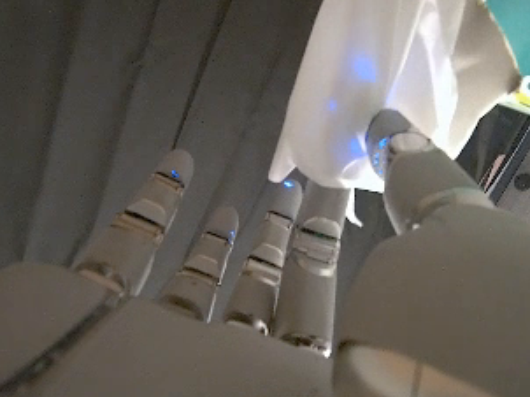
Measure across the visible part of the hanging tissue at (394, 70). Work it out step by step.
True size ≈ 6.5 cm
Edges: (310, 42), (494, 104)
Apparent size = √((494 − 310)² + (104 − 42)²) = 194 px
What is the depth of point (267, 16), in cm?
63.7
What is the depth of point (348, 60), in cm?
11.9
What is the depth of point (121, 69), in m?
0.578
